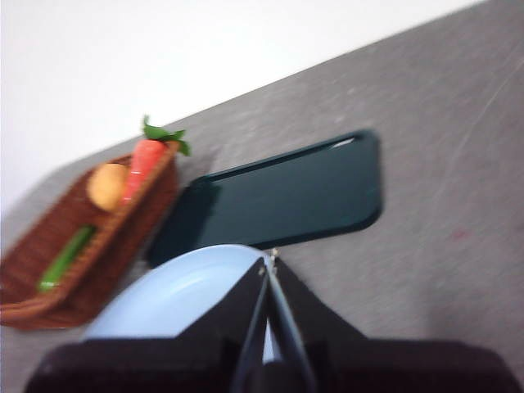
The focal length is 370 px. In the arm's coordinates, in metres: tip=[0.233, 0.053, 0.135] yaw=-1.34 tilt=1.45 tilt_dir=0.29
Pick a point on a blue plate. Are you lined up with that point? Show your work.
Blue plate: at (180, 295)
Spot straight below the gripper: below the image
Gap right in the image ≈ -0.141 m
Gap up in the image ≈ 0.164 m
Image right, in the arm's axes = (cos(yaw), sin(yaw)) = (cos(-1.34), sin(-1.34)) = (0.229, -0.973)
Image up, in the arm's axes = (-sin(yaw), cos(yaw)) = (0.973, 0.229)
Move = gap right · image right + gap up · image up = -0.141 · (0.229, -0.973) + 0.164 · (0.973, 0.229) = (0.127, 0.175) m
Target = tip + move = (0.233, 0.053) + (0.127, 0.175) = (0.360, 0.228) m
Distance to move = √(0.127² + 0.175²) = 0.216 m
Lined up (within 0.02 m)? 0.216 ≥ 0.02, so no
